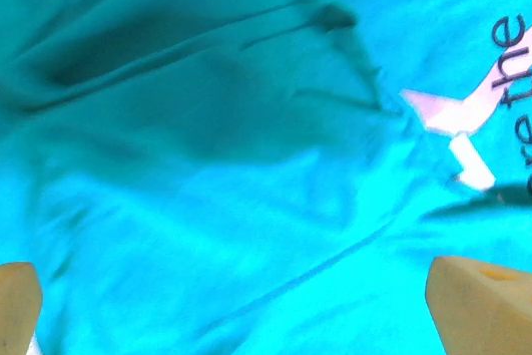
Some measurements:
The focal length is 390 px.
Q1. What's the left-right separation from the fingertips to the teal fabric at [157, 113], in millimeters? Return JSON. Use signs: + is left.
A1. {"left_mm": 29}

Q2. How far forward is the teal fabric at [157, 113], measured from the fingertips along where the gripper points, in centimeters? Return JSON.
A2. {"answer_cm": 7.5}

